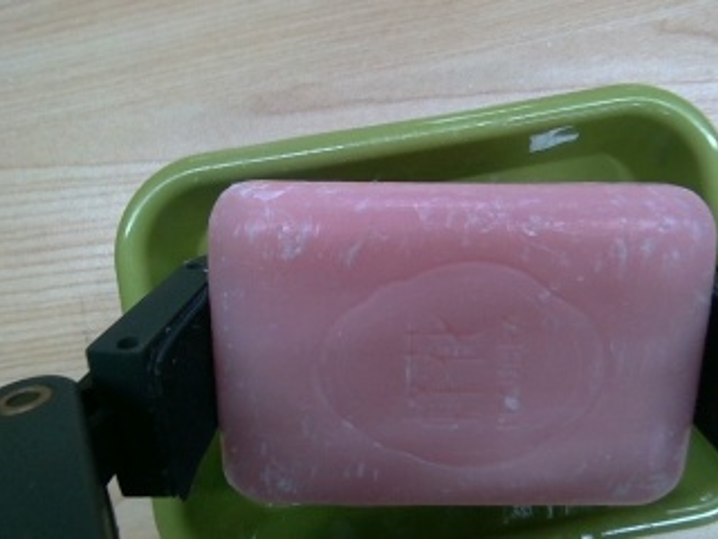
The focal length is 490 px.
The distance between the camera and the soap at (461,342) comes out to 7cm.
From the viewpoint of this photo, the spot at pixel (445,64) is 14cm away.
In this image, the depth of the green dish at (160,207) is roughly 11cm.
